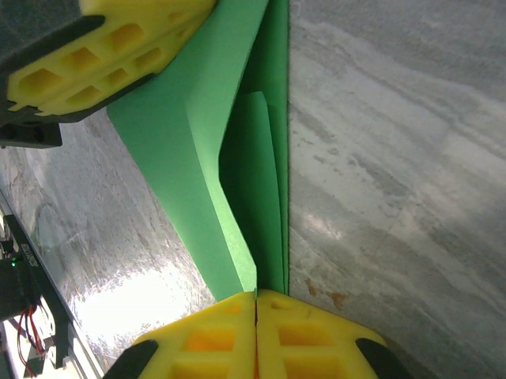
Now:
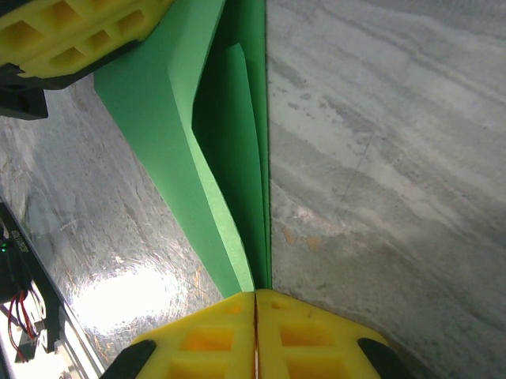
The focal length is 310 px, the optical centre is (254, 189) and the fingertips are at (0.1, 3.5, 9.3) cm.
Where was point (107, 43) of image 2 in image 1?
[123, 78]
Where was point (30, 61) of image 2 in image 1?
[48, 101]
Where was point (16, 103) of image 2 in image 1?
[31, 135]
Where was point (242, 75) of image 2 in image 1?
[264, 121]
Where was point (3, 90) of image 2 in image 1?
[20, 126]
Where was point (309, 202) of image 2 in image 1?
[335, 258]
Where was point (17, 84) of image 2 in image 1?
[34, 121]
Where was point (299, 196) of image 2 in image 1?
[324, 250]
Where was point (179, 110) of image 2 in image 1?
[198, 150]
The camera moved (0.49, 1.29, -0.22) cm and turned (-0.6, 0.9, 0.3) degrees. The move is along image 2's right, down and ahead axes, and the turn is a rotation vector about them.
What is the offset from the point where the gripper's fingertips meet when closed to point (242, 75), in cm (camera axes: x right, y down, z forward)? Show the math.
In image 1: (264, 121)
Lens distortion: small
Without the rotation = (264, 121) rotated by (0.6, -0.9, -0.3) degrees = (259, 118)
Shift in y = 118 - 75 = 43 px
Pixels from centre = 118 - 189 = -71 px
Depth = (focal length × move down - pixels from centre × move ahead) / shift = (310 × 1.29 - (-71) × (-0.22)) / 43 = (399.9 - 15.62) / 43 = 384.28 / 43 = 8.9 cm
Right of the camera = (x - centre x) × depth / focal length = (242 - 254) × 8.9 / 310 = -0.3 cm
Down from the camera = (y - centre y) × depth / focal length = (75 - 189) × 8.9 / 310 = -3.3 cm
Offset = (right, down, depth) - fingertips = (-0.3, -3.3, 8.9) - (0.1, 3.5, 9.3) = (-0.4, -6.8, -0.4) cm
Between the fingers? no
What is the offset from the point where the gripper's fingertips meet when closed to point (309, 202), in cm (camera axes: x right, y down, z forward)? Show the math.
In image 1: (335, 258)
Lens distortion: small
Without the rotation = (335, 258) rotated by (0.6, -0.9, -0.3) degrees = (330, 254)
Shift in y = 254 - 202 = 52 px
Pixels from centre = 254 - 189 = 65 px
Depth = (focal length × move down - pixels from centre × move ahead) / shift = (310 × 1.29 - 65 × (-0.22)) / 52 = (399.9 - (-14.3)) / 52 = 414.2 / 52 = 8.0 cm
Right of the camera = (x - centre x) × depth / focal length = (309 - 254) × 8.0 / 310 = 1.4 cm
Down from the camera = (y - centre y) × depth / focal length = (202 - 189) × 8.0 / 310 = 0.3 cm
Offset = (right, down, depth) - fingertips = (1.4, 0.3, 8.0) - (0.1, 3.5, 9.3) = (1.3, -3.2, -1.3) cm
Between the fingers? no
